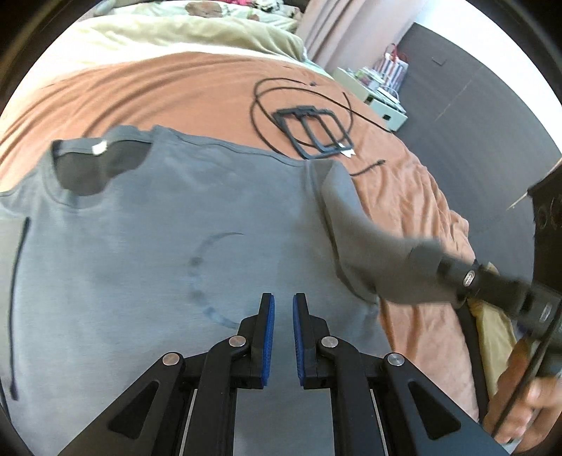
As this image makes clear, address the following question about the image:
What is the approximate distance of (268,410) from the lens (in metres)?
0.130

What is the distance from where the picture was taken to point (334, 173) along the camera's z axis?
0.264 m

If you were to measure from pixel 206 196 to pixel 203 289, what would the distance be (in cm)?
9.5

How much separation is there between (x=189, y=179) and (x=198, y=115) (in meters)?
0.123

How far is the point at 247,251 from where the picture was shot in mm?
194

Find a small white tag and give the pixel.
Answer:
(99,148)

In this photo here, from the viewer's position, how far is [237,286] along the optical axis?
17.5cm

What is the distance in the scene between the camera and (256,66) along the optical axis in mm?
364

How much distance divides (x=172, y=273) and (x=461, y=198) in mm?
1377

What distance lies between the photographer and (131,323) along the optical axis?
0.418 feet

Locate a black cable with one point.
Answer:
(280, 89)

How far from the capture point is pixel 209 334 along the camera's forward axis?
148 millimetres

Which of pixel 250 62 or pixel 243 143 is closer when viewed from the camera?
pixel 243 143

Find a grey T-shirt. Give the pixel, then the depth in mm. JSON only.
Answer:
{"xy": [168, 253], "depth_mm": 166}

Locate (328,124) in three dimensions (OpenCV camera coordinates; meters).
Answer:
(0.087, -0.220, 0.352)

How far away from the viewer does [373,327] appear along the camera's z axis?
0.628ft

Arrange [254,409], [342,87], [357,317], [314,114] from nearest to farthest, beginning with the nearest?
1. [254,409]
2. [357,317]
3. [314,114]
4. [342,87]

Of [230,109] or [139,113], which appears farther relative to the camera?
[230,109]

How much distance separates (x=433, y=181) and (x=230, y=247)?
54.1 cm

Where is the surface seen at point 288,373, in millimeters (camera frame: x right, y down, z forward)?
(6, 104, 150)
